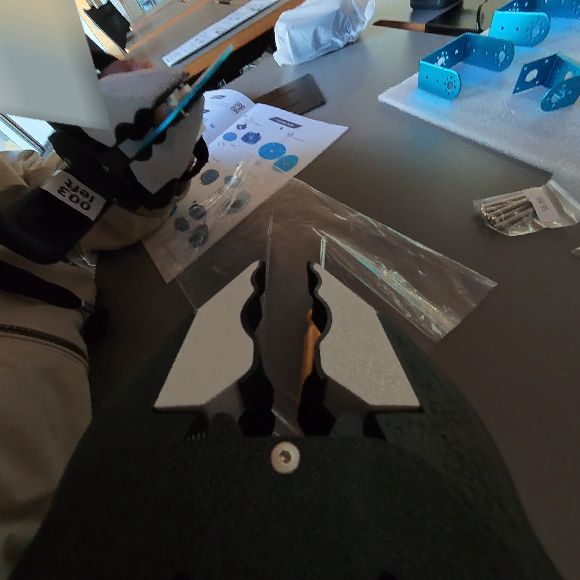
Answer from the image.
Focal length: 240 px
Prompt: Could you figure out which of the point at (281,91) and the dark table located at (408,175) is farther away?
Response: The point at (281,91)

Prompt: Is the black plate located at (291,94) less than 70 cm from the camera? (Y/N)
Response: Y

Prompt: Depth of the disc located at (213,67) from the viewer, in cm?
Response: Approximately 11.9 cm

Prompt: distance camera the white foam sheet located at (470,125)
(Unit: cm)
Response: Approximately 23.1 cm

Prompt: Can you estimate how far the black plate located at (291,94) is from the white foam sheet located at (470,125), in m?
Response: Approximately 0.296 m

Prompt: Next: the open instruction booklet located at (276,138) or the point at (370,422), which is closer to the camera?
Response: The point at (370,422)

